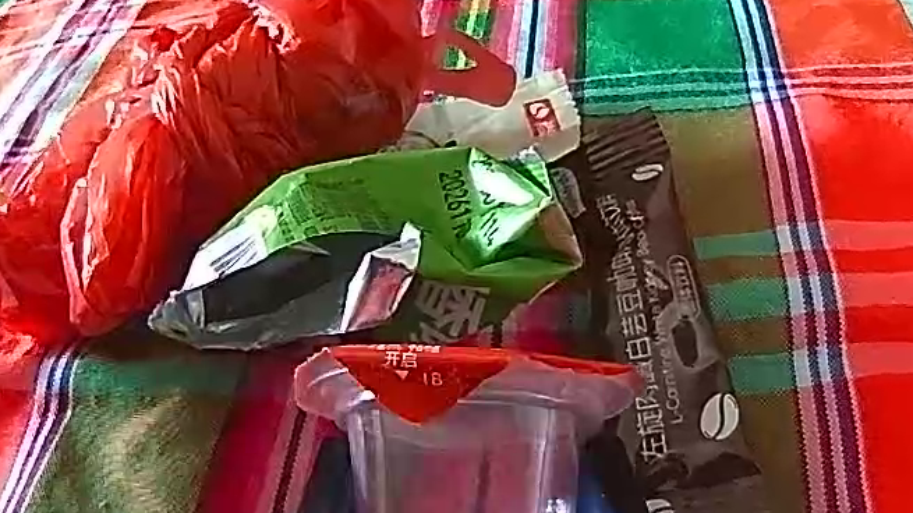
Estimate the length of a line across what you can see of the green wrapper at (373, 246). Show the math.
True size: about 6.0 cm
Endpoints: (198, 253), (575, 240)
Apparent size = sqrt((575 - 198)^2 + (253 - 240)^2) = 377 px
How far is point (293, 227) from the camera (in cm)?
12.7
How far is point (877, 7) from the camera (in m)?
0.21
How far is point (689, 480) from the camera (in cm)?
12.8
